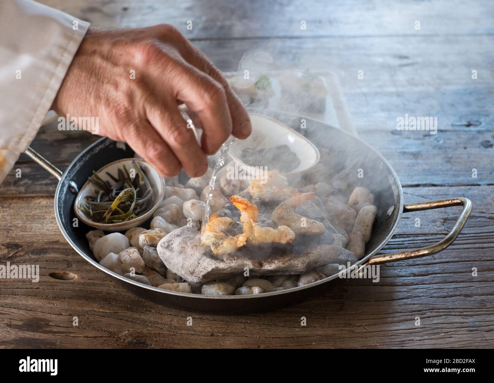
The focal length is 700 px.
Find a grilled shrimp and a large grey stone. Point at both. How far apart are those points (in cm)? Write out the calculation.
Grilled shrimp: pixel (258, 230), depth: about 49.7 cm
Large grey stone: pixel (247, 256), depth: about 50.0 cm
Difference across the image: about 2.0 cm
Depth difference = 50.0 - 49.7 = 0.3 cm
Total distance = sqrt(difference across the image^2 + depth difference^2) = sqrt(2.0^2 + 0.3^2) = 2.0 cm
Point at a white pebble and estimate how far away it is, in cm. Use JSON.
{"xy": [110, 245], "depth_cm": 54.4}
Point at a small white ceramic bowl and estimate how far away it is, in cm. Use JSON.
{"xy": [276, 139], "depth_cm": 63.5}
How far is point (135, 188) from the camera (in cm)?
60.9
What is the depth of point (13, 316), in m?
0.521
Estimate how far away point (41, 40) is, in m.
0.436
